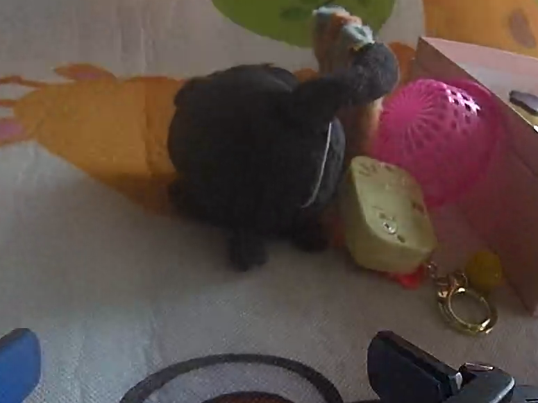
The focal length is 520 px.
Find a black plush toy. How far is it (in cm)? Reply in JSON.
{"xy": [257, 147], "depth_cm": 20.0}
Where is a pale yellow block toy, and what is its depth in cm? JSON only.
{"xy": [389, 216], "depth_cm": 20.7}
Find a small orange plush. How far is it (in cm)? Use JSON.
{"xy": [340, 36], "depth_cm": 22.5}
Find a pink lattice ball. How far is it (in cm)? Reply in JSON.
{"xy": [437, 140], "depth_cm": 22.4}
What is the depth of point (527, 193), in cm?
20.1
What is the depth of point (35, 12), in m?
0.42
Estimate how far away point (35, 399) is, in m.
0.15
